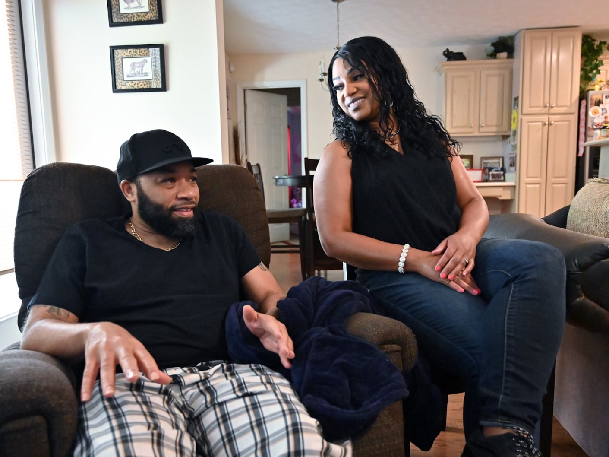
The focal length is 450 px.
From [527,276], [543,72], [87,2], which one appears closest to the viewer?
[527,276]

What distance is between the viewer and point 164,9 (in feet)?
8.59

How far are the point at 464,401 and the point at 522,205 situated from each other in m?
4.75

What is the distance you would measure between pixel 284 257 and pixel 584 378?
4109 mm

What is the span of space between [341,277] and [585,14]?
3.65 meters

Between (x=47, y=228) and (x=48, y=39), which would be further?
(x=48, y=39)

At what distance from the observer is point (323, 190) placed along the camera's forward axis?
139cm

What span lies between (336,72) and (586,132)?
15.9 feet

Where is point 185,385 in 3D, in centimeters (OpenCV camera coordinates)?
(-27, 35, 101)

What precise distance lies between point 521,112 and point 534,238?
14.2 feet

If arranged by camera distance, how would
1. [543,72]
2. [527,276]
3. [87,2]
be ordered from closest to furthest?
[527,276] → [87,2] → [543,72]

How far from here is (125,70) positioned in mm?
2672

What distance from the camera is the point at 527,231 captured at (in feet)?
5.00

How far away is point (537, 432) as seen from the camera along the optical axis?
127 cm

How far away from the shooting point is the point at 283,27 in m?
4.82

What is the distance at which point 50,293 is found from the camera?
42.6 inches

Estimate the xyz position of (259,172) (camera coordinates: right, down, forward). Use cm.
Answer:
(-45, -56, 454)

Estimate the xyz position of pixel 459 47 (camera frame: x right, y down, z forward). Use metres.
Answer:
(1.92, -2.24, 5.65)

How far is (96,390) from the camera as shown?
2.96ft

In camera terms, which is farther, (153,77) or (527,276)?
(153,77)

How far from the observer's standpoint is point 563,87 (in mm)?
5128

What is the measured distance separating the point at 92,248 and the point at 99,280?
0.30 feet

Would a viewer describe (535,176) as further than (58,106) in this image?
Yes
